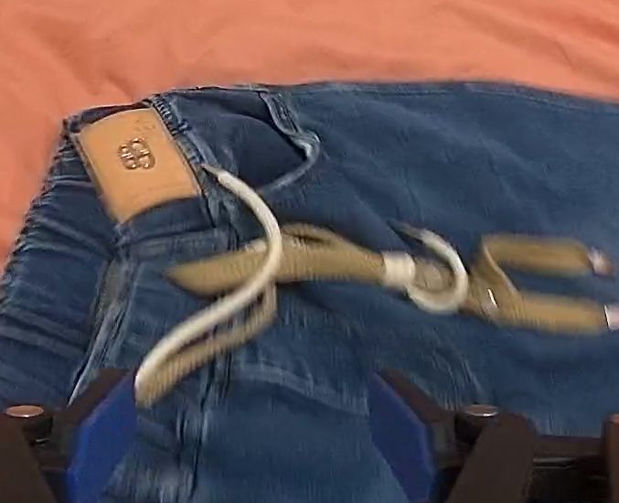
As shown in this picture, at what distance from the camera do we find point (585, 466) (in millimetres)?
94

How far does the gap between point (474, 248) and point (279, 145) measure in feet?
0.386

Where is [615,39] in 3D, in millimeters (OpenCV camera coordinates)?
(252, -169, 503)

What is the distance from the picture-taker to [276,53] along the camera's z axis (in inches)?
16.23

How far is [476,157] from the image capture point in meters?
0.398

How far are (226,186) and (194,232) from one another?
3.1cm

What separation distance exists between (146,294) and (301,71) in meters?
0.184

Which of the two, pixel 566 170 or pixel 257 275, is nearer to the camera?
pixel 257 275

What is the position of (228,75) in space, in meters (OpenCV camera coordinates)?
(-0.047, -0.104, 0.395)

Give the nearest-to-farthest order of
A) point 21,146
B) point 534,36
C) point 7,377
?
1. point 7,377
2. point 21,146
3. point 534,36

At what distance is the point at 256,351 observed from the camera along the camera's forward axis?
295 mm

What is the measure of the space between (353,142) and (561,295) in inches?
5.64

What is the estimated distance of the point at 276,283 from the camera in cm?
32.0

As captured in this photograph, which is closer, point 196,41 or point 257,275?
point 257,275

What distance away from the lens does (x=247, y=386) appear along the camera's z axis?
28.2 cm

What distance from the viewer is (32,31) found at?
39.1 cm

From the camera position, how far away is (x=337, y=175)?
0.366 m

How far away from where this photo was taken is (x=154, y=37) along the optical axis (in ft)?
1.323

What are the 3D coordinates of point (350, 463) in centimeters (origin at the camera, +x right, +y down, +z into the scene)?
(1.7, 8.6, 27.0)

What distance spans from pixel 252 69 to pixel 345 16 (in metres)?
0.088

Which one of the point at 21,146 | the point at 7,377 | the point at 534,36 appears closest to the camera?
the point at 7,377

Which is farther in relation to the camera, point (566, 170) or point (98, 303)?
point (566, 170)

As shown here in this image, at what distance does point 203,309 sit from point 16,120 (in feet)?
0.538
